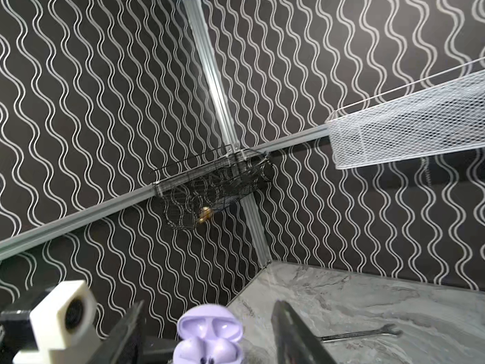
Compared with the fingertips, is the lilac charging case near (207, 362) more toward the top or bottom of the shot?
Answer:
Bottom.
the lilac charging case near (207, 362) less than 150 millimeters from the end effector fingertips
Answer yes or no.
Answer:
Yes.
